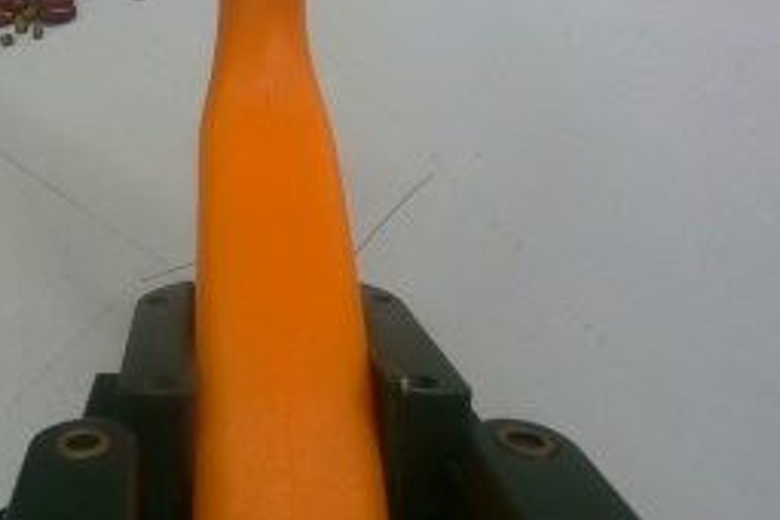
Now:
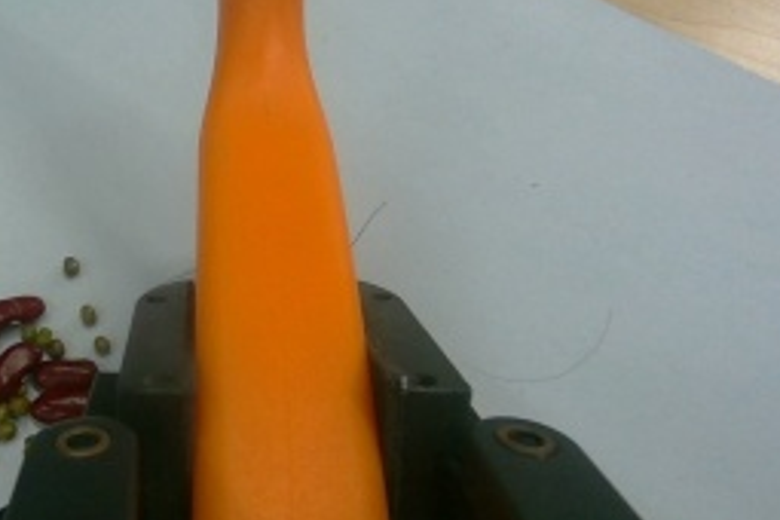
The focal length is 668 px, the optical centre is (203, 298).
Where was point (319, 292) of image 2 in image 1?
moved
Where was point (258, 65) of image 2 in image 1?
moved
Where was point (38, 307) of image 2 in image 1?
out of view
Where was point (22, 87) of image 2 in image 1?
out of view
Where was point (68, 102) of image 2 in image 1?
out of view
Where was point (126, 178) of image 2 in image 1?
out of view
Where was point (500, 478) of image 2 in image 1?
on the gripper
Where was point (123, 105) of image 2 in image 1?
out of view
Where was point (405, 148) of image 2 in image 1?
out of view
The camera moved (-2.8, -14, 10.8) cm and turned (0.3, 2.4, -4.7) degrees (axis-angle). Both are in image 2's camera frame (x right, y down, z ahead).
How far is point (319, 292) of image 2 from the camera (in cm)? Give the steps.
In image 1: it moved, so can't triangulate
Depth by eye ≈ 9.1 cm
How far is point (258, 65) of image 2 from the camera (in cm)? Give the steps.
In image 1: it moved, so can't triangulate
Depth by eye ≈ 12.6 cm
